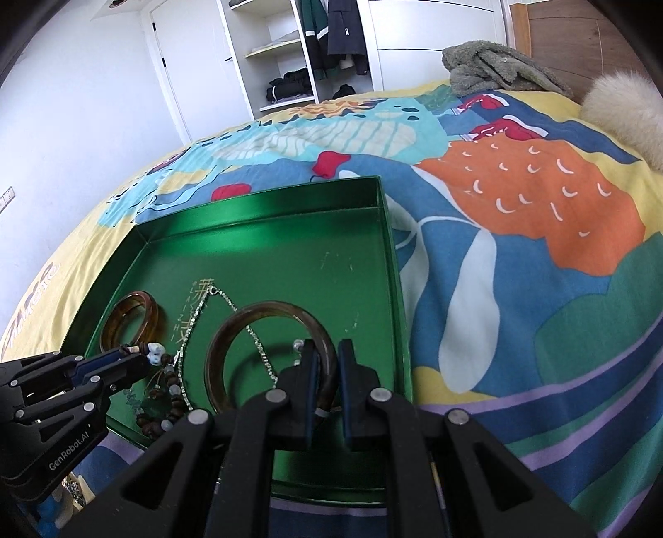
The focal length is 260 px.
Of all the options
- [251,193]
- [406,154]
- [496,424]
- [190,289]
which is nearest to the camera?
[496,424]

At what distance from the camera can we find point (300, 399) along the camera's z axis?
0.263 feet

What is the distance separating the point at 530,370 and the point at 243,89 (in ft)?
5.251

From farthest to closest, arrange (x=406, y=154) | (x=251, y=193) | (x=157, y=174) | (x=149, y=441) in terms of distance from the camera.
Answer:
(x=157, y=174)
(x=406, y=154)
(x=251, y=193)
(x=149, y=441)

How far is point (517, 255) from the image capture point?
5.11 inches

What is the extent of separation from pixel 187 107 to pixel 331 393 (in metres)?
2.598

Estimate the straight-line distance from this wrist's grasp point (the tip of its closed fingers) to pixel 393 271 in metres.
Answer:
0.053

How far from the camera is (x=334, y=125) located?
0.432 meters

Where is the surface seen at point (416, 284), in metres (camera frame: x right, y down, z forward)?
(0.054, 0.003, 0.150)

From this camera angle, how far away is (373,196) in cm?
21.4

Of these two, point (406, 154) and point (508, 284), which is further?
point (406, 154)

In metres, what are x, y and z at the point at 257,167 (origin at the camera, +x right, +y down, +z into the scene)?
(-0.104, -0.164, 0.339)

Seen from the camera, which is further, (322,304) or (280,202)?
(280,202)

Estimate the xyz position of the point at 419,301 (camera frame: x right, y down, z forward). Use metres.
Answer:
(0.053, 0.013, 0.141)

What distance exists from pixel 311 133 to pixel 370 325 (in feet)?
1.326

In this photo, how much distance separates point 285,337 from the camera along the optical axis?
150 mm

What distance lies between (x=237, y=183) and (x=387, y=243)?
24.3 centimetres

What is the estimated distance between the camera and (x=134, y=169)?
150.6cm

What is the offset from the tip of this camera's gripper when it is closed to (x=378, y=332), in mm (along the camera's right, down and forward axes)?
(28, -6, 12)

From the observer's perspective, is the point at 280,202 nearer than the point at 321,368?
No

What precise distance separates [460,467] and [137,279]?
1.027ft

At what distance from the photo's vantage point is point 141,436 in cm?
10.9

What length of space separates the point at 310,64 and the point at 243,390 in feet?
4.915

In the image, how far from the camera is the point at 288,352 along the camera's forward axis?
5.60 inches

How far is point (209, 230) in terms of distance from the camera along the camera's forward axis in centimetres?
25.3

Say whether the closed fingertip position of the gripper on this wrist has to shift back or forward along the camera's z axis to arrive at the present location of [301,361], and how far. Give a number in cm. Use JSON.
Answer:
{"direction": "back", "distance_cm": 2.7}

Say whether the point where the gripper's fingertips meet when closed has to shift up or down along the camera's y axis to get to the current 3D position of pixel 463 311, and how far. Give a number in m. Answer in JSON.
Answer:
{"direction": "up", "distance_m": 0.019}
